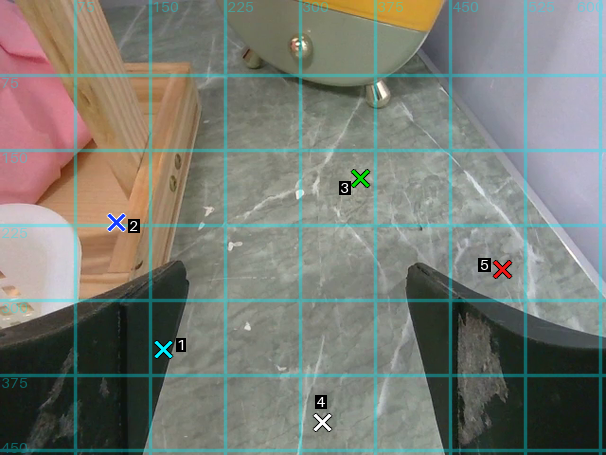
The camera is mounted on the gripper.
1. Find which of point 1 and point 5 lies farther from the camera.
point 5
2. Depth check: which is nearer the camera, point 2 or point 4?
point 4
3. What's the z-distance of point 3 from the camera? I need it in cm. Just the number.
33.5
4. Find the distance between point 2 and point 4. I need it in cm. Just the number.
21.5
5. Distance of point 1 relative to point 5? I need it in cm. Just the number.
25.2
